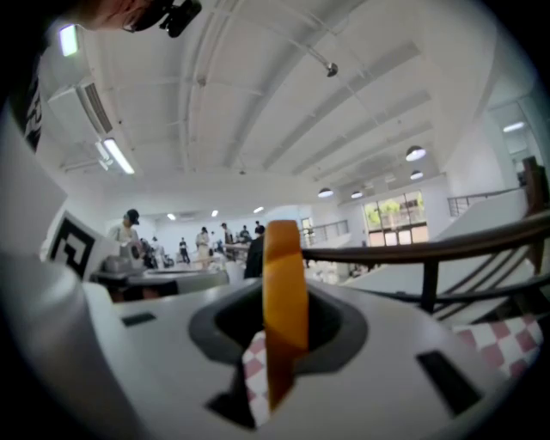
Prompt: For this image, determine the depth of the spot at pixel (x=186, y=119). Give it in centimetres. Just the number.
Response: 164.8

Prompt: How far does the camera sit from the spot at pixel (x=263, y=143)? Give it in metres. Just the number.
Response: 3.286

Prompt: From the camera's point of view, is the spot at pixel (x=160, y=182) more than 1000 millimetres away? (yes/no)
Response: Yes.

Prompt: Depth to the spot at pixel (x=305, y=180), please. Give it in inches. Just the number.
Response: 211.9

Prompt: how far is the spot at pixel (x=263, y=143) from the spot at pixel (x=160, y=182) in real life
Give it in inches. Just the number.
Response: 128.6

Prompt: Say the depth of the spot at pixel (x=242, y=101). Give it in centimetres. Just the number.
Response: 191.2

